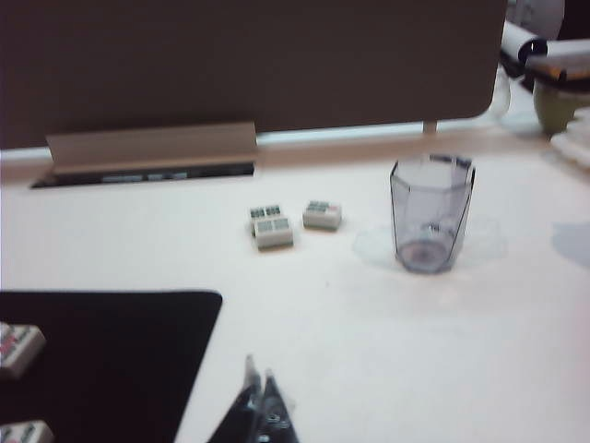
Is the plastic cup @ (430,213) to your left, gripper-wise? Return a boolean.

False

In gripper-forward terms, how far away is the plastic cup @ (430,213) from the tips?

29.0 centimeters.

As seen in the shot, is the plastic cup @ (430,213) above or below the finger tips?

Above.

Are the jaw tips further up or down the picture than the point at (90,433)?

Up.

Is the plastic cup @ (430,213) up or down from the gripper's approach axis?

Down.

